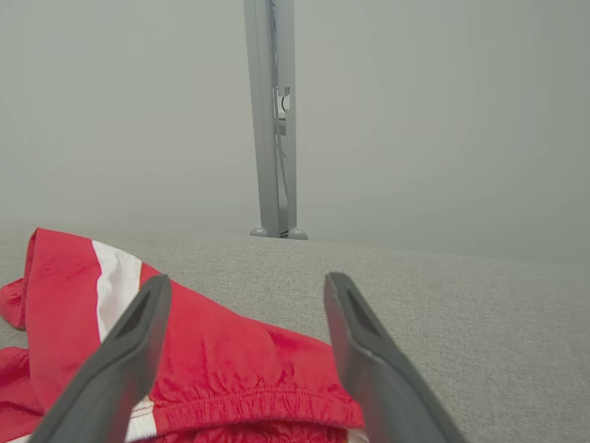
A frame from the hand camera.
1. Of the two, point (x=381, y=344) and point (x=566, y=284), which one is farther back?
Point (x=566, y=284).
2. If I'm looking through this camera, how far away is the elastic waistband at pixel (x=243, y=407)? If something is missing from the image, reply 'absent'.
I'd say 18.8cm.
